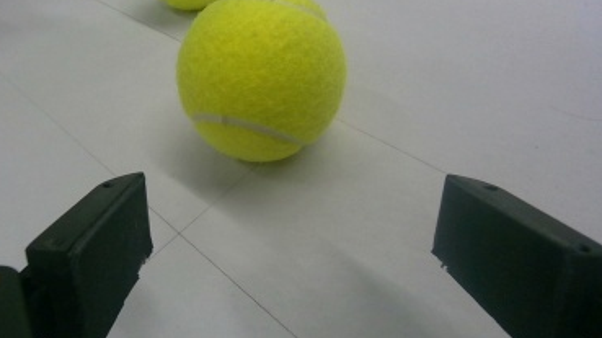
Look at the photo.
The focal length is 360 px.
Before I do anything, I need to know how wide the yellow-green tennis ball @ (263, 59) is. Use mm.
Around 59 mm

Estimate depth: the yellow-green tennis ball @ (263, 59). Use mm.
Around 111 mm

